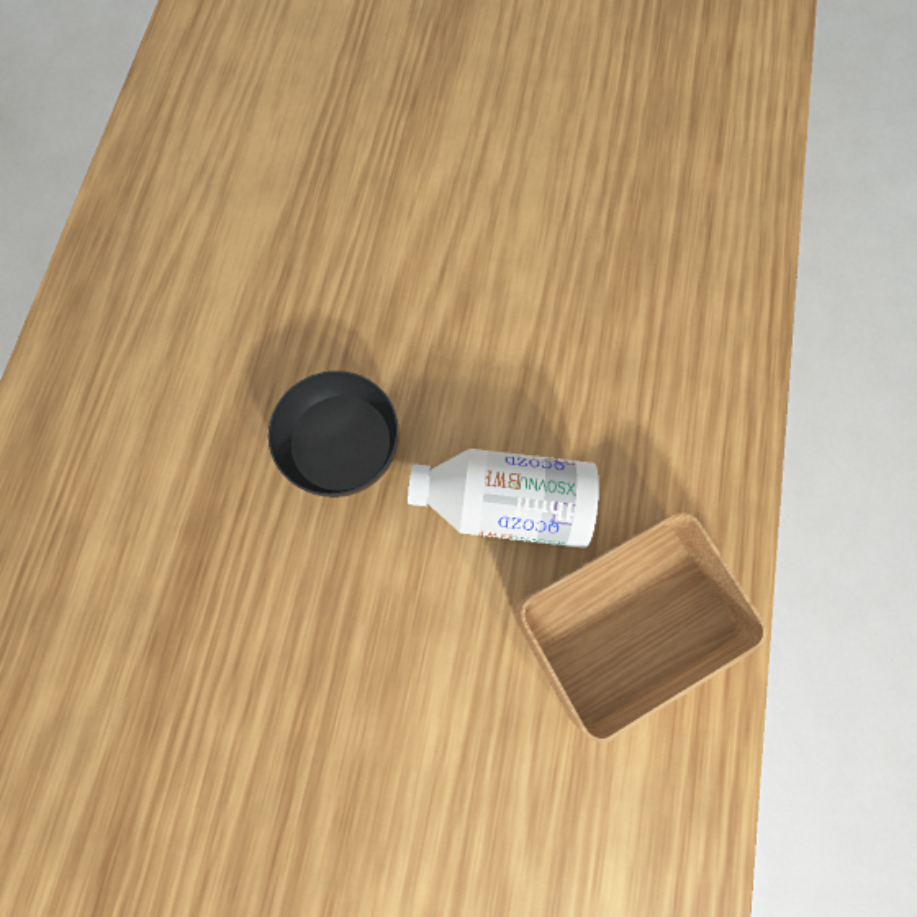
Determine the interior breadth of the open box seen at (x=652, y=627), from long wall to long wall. 3.9 in.
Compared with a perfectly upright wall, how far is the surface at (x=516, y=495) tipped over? 81 degrees.
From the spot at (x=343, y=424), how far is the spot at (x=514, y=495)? 6.3 in.
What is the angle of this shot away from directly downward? 14 degrees.
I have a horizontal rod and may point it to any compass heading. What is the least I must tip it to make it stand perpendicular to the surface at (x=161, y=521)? 90 degrees.
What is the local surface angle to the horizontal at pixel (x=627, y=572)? 0 degrees.
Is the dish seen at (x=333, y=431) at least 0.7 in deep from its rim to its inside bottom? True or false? True.
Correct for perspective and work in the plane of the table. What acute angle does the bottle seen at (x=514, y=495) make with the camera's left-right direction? 7 degrees.
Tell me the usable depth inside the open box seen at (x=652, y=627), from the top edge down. 1.7 in.
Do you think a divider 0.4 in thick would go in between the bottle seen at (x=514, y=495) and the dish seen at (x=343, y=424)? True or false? True.
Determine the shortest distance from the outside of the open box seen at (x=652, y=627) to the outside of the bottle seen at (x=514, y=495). 0.4 in.
